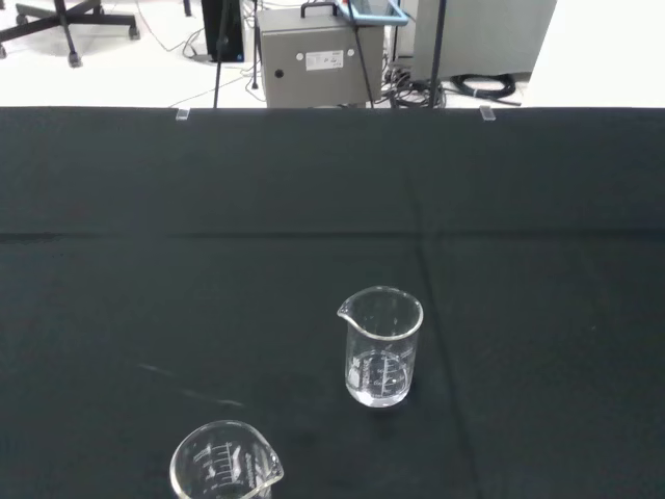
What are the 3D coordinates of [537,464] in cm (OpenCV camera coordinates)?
(17.6, 18.6, 55.6)

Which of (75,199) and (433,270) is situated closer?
(433,270)

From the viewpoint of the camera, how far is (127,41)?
281.3 centimetres

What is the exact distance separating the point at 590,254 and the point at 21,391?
2.108ft

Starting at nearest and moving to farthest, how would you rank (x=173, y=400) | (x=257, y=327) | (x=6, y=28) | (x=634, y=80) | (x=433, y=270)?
(x=173, y=400) < (x=257, y=327) < (x=433, y=270) < (x=634, y=80) < (x=6, y=28)

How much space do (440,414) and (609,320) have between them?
0.772ft

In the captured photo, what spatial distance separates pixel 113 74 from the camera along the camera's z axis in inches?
100.66

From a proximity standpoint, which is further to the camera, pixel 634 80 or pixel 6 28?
pixel 6 28

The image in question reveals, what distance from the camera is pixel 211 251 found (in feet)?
2.51

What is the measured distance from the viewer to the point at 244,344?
2.141ft

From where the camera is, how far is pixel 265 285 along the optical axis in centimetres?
72.1

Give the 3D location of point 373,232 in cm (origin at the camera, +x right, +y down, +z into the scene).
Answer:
(4.8, -2.3, 80.1)

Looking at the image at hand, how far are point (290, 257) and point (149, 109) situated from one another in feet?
1.44

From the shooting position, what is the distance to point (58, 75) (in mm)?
2537

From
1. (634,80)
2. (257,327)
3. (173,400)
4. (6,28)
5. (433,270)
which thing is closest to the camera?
(173,400)

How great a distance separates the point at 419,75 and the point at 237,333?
5.931 feet

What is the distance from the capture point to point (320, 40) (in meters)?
1.88

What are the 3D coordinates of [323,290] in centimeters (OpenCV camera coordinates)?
(-1.3, 4.5, 71.7)

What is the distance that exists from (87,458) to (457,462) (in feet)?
1.05

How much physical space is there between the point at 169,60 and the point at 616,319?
238.2 centimetres

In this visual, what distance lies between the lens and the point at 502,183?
891 millimetres

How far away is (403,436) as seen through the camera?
57.4cm

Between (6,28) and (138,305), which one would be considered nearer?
(138,305)
